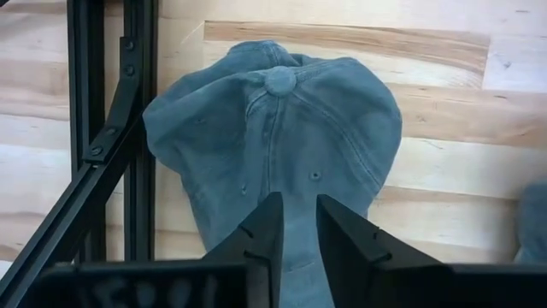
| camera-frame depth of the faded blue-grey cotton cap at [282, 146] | 19.1 centimeters |
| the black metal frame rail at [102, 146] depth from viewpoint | 23.0 centimeters |
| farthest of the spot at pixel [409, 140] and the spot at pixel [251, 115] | the spot at pixel [409, 140] |
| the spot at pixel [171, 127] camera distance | 21.0 centimeters |
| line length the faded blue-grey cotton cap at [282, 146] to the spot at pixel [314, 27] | 12.5 centimeters |
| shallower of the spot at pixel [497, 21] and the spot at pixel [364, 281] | the spot at pixel [364, 281] |
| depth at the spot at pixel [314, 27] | 24.7 centimeters |
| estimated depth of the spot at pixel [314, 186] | 20.4 centimeters |
